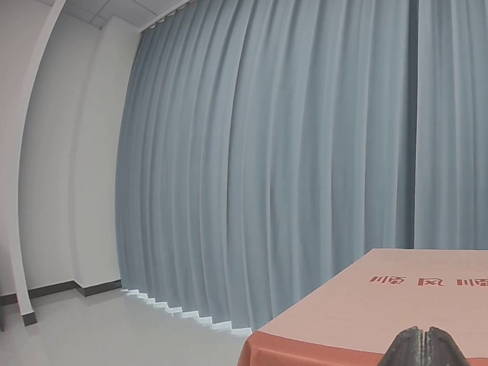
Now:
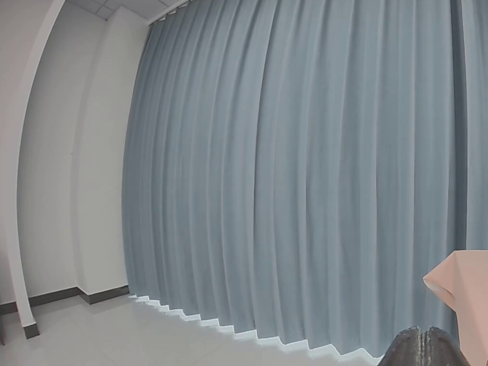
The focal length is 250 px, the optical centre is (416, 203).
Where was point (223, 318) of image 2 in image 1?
[202, 310]
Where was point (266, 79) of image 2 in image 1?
[239, 85]
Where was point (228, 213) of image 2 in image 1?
[205, 211]
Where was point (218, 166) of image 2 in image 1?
[197, 167]
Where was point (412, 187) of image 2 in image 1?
[363, 187]
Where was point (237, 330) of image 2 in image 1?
[214, 321]
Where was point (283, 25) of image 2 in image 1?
[256, 33]
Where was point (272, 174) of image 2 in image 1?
[242, 174]
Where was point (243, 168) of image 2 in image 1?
[218, 169]
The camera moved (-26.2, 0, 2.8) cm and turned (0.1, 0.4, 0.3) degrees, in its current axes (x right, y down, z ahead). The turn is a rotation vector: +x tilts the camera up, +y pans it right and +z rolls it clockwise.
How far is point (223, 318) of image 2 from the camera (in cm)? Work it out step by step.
In image 1: (202, 310)
Lens distortion: too large to triangulate
Depth by eye ~ 140.5 cm
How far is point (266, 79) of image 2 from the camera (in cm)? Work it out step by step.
In image 1: (239, 85)
Lens distortion: too large to triangulate
Depth by eye ~ 134.4 cm
